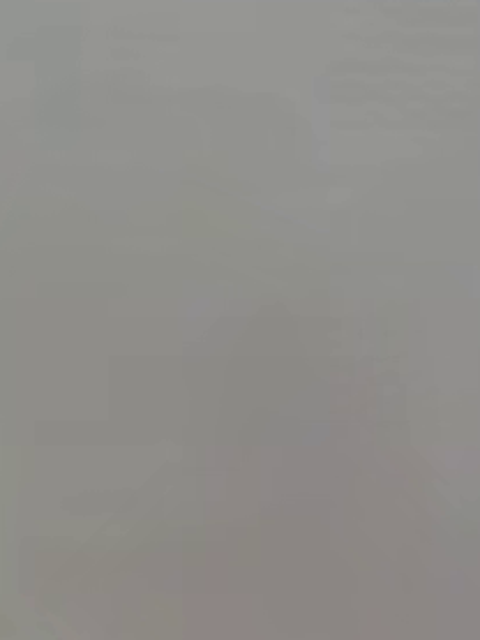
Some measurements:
Let me know the depth of the spot at [169, 613].
=> 293 mm.
Which of the spot at [151, 629] and the spot at [315, 551] is at the greater distance from the camera?
=> The spot at [151, 629].
Need the farther of the spot at [432, 352] and the spot at [227, 470] from the camera.
=> The spot at [227, 470].
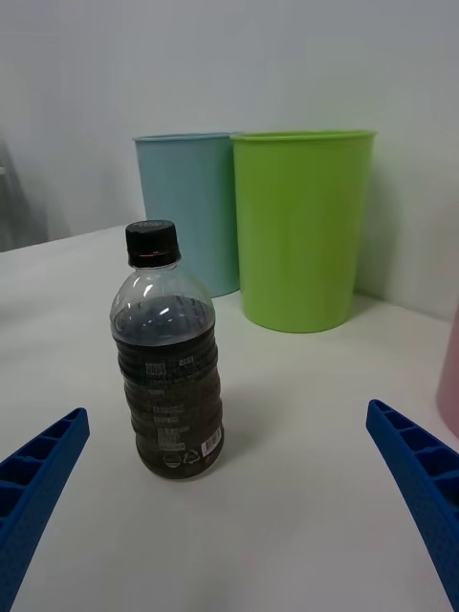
Let me know the depth of the spot at [203, 573].
=> 220 mm.
Which of the spot at [416, 376] and the spot at [103, 267] is at the greater distance from the camera?
=> The spot at [103, 267].
Need the farther of the spot at [433, 17] and the spot at [309, 523] from the camera.
=> The spot at [433, 17].
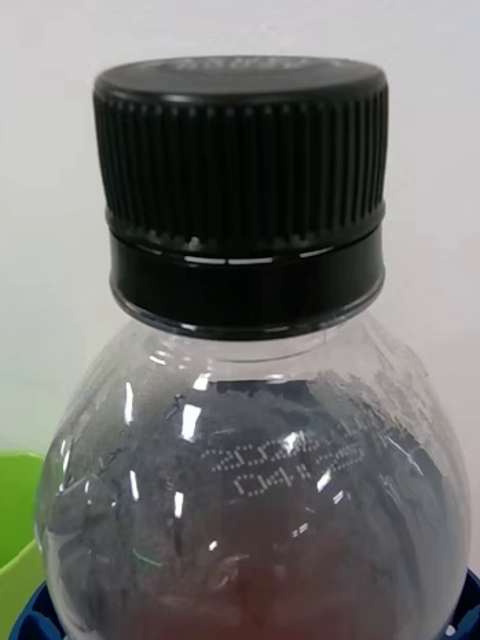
Let me know the depth of the spot at [388, 314].
=> 228 mm.
Need the farther of the spot at [91, 266] and the spot at [79, 2] from the camera.
=> The spot at [91, 266].
